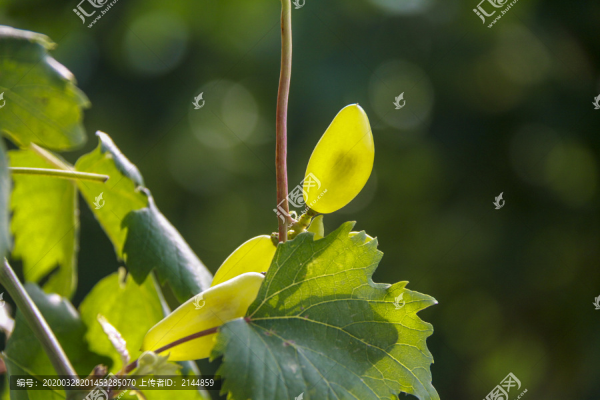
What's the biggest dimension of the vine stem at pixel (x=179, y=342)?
34 millimetres
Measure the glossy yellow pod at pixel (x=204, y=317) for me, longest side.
36 millimetres
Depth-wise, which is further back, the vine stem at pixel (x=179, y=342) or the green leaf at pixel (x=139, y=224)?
the green leaf
